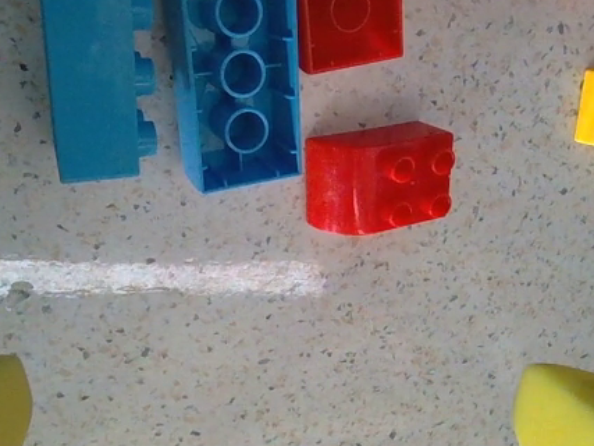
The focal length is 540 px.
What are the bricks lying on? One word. Floor
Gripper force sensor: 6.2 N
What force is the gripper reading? 6.2 N
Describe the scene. Several blue and red toy bricks lie on a pale speckled surface, with part of a yellow object at the right edge. A white streak runs across the left side. Two yellow gripper tips show in the bottom corners.
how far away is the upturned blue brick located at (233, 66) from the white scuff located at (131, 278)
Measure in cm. The distance is about 8 cm.
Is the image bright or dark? Fairly bright, evenly lit
